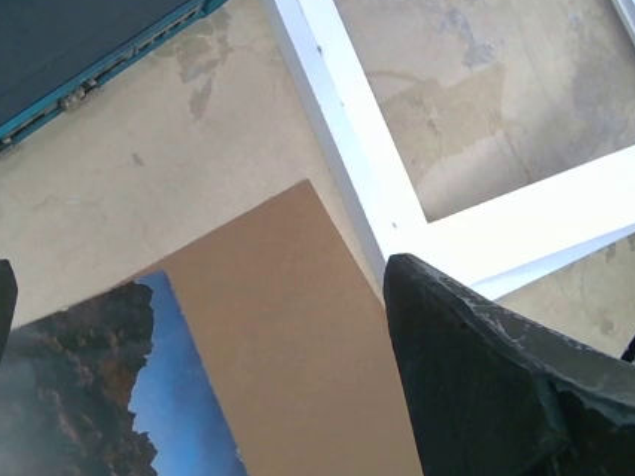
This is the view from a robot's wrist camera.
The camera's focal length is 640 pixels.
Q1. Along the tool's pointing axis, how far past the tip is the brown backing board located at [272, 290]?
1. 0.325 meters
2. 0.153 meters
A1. 2. 0.153 meters

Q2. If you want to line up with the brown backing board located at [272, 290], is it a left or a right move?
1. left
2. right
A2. 2. right

